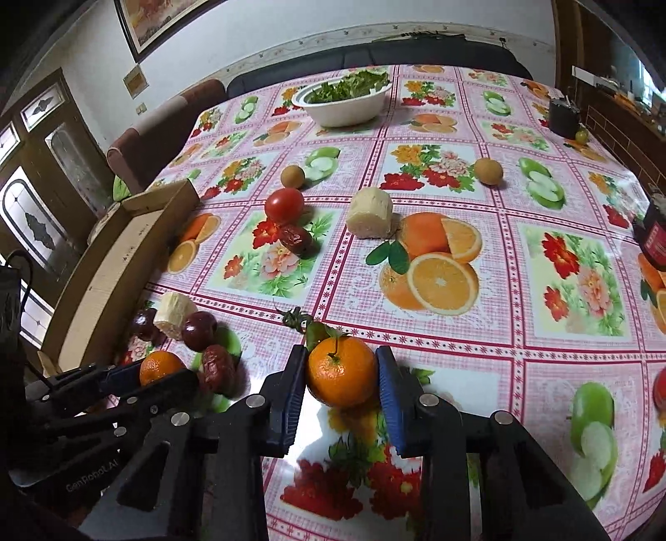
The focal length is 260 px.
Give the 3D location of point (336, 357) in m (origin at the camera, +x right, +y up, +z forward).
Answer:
(-0.001, -0.029, 0.104)

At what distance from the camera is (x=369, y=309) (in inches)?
6.09

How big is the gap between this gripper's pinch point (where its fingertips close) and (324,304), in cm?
4.4

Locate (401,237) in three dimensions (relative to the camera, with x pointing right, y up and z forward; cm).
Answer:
(4.5, 3.6, 18.2)

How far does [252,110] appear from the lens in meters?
0.425

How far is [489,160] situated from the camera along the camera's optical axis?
0.185 metres

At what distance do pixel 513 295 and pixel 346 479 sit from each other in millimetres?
144

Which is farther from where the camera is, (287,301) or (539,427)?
(287,301)

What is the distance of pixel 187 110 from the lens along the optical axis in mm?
1102

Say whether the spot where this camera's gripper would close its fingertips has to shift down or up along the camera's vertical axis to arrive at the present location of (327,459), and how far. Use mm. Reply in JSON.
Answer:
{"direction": "down", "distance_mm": 51}

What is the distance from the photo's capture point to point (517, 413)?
0.098 metres

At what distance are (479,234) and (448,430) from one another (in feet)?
0.499

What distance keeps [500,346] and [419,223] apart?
0.356 feet

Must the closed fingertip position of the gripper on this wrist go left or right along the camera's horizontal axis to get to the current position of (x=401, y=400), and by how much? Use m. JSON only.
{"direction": "right", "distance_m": 0.019}

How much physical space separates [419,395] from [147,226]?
1.303 ft

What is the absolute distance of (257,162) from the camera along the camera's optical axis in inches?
12.25

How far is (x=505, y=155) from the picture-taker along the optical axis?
217mm

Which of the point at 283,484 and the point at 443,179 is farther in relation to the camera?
the point at 443,179

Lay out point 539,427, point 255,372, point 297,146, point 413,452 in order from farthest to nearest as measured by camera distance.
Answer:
point 297,146, point 255,372, point 539,427, point 413,452

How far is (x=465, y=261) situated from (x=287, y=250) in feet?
0.440

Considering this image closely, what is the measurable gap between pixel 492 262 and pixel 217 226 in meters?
0.257

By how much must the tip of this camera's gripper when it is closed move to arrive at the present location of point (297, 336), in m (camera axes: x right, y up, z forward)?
(-0.027, 0.006, 0.026)

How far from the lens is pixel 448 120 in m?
0.287

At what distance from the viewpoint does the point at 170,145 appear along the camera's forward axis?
1.092 meters

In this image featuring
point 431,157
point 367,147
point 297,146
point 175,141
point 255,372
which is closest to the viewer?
point 255,372

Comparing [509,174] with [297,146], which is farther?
[297,146]

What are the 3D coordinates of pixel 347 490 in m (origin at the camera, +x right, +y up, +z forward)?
(0.004, -0.100, 0.096)
